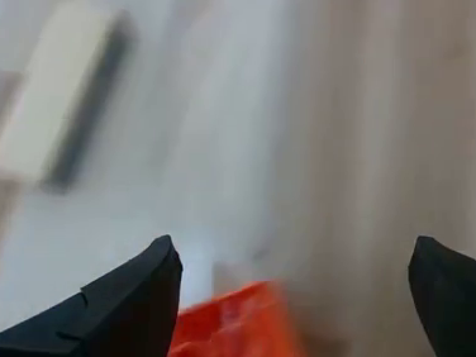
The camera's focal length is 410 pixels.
> How should I move, left or right, to get my gripper in line with the orange brick seen at 225,350?
left
> How much up or down, in tool terms, separates the jaws' aim from the orange brick seen at 225,350?
0.030 metres down
